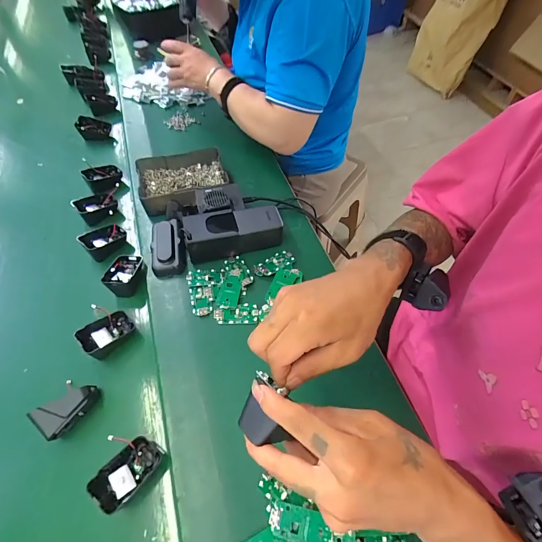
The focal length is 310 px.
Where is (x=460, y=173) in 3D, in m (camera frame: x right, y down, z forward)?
(0.217, -0.112, 0.360)

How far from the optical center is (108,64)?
96.6 cm

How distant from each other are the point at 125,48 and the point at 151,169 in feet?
1.97

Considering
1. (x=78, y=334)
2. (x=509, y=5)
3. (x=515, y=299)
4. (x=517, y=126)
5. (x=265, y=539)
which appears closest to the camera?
(x=515, y=299)

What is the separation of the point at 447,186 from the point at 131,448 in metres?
0.48

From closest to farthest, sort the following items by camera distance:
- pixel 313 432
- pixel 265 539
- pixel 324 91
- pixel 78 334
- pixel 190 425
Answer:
1. pixel 313 432
2. pixel 265 539
3. pixel 190 425
4. pixel 78 334
5. pixel 324 91

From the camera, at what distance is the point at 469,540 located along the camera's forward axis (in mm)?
207

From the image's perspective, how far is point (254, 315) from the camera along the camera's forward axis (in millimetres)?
464

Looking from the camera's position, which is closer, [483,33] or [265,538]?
[265,538]

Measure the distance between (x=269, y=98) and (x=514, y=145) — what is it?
0.40 m

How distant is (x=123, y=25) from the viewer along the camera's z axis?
3.312 feet

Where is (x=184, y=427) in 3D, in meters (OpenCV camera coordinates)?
(-0.104, 0.188, 0.377)

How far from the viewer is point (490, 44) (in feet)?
6.16

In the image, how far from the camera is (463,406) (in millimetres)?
350

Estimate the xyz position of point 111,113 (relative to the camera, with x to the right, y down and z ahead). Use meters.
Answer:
(-0.398, -0.395, 0.784)

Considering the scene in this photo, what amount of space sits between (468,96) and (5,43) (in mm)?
2481

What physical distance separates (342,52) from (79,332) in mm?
610

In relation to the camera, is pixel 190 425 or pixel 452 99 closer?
pixel 190 425

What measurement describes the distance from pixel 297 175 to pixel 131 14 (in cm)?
81.1

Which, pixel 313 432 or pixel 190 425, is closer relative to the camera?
pixel 313 432

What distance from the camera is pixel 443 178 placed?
0.38 metres

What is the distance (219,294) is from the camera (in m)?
0.48

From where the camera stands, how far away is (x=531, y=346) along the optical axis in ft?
0.80
